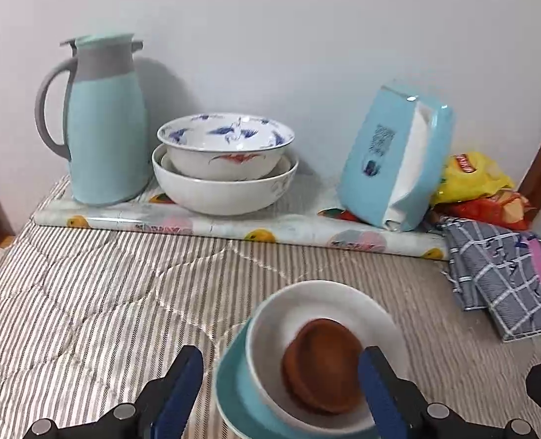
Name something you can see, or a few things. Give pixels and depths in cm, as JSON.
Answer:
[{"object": "striped quilt", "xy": [89, 306], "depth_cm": 27.1}, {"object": "teal plate", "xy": [247, 405], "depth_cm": 19.3}, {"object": "white bowl", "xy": [271, 350], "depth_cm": 19.2}, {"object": "brown bowl", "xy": [323, 365], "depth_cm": 19.2}]

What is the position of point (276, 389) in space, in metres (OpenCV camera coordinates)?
(0.003, 0.107, 0.171)

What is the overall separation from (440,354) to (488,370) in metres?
0.079

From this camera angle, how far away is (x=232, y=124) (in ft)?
1.528

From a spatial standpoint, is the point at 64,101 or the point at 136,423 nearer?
the point at 136,423

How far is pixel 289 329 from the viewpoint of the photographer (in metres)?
0.209

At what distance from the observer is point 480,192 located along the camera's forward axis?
1.422ft

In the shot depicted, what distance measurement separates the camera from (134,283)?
11.99 inches

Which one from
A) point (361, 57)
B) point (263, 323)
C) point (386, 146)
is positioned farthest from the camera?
point (361, 57)

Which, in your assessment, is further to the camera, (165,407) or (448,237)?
(448,237)

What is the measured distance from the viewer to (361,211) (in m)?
0.427

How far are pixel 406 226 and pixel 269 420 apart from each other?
0.336m

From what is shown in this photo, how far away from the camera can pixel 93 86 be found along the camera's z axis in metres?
0.305

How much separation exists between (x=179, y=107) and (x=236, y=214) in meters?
0.221

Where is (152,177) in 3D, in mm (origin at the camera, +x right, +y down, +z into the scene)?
(-191, -74, 471)

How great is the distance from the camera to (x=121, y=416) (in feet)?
0.210

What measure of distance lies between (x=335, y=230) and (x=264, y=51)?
29.3 cm

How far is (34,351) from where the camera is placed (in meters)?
0.215
